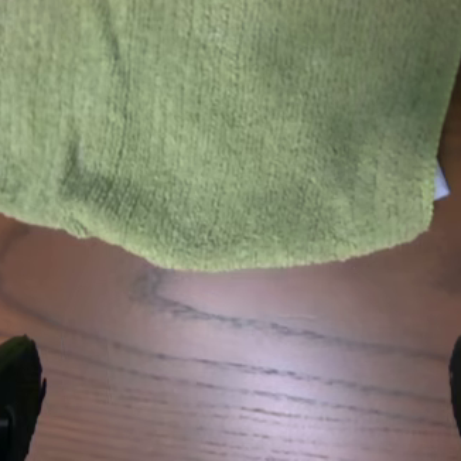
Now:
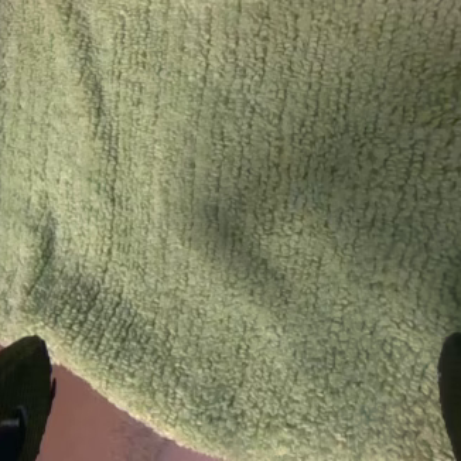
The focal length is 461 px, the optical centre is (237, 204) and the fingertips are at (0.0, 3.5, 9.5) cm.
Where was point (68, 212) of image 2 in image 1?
[90, 128]
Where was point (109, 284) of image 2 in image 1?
[121, 174]
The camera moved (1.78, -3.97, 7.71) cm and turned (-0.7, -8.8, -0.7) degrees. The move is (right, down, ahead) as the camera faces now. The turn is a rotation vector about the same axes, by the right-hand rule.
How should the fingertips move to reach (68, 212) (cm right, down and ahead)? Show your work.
Match in image 1: (90, 128)
Lens distortion: small
Corrected for the turn = (90, 128) rotated by (0.7, 8.8, 0.7) degrees = (166, 124)
Parallax in x = 166 − 68 = 98 px
Pixels from centre = 166 − 237 = -71 px
Depth = (focal length × move right − pixels from centre × move ahead) ÷ parallax = (461 × 1.78 − (-71) × 7.71) ÷ 98 = (820.58 − (-547.41)) ÷ 98 = 1367.99 ÷ 98 = 14.0 cm
Right of the camera = (x − centre x) × depth ÷ focal length = (68 − 237) × 14.0 ÷ 461 = -5.1 cm
Down from the camera = (y − centre y) × depth ÷ focal length = (212 − 204) × 14.0 ÷ 461 = 0.2 cm
From the fingertips = (right, down, depth) − fingertips = (-5.1, 0.2, 14.0) − (0.0, 3.5, 9.5) = (-5.1, -3.3, 4.5) cm
Between the fingers? no
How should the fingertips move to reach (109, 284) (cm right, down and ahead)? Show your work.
Match in image 1: (121, 174)
Lens distortion: small
Corrected for the turn = (121, 174) rotated by (0.7, 8.8, 0.7) degrees = (194, 168)
Parallax in y = 168 − 284 = -116 px
Pixels from centre = 168 − 204 = -36 px
Depth = (focal length × move down − pixels from centre × move ahead) ÷ parallax = (461 × (-3.97) − (-36) × 7.71) ÷ (-116) = (-1830.17 − (-277.56)) ÷ (-116) = -1552.61 ÷ (-116) = 13.4 cm
Right of the camera = (x − centre x) × depth ÷ focal length = (109 − 237) × 13.4 ÷ 461 = -3.7 cm
Down from the camera = (y − centre y) × depth ÷ focal length = (284 − 204) × 13.4 ÷ 461 = 2.3 cm
From the fingertips = (right, down, depth) − fingertips = (-3.7, 2.3, 13.4) − (0.0, 3.5, 9.5) = (-3.7, -1.2, 3.9) cm
Between the fingers? no
